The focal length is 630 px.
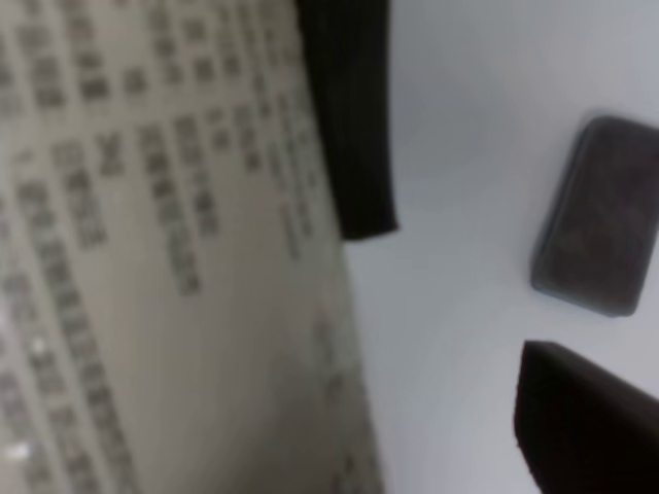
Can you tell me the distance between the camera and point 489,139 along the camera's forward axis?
0.38 meters

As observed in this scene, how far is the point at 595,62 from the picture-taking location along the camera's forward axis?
1.259 feet

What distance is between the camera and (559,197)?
368 millimetres

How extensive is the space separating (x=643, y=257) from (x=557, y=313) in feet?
0.18

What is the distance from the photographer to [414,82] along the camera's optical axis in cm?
39.4

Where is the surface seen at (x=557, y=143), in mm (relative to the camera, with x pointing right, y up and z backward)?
(131, 69, -377)

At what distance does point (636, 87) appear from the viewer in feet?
1.24

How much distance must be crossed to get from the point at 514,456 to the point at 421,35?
0.845ft

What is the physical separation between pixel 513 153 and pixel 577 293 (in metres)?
0.09

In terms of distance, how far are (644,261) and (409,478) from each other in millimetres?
174

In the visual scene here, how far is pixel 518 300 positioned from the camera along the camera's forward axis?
0.36 meters

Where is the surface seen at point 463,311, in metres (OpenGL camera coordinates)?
(0.074, -0.030, -0.367)

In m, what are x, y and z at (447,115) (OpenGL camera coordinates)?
(0.068, 0.088, -0.388)

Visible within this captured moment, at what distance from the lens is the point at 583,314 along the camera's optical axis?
0.36 metres

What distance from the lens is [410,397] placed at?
1.186ft

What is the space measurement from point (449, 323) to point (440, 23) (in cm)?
18.9

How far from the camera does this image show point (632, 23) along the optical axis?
0.39m

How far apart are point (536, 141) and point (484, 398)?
155 mm
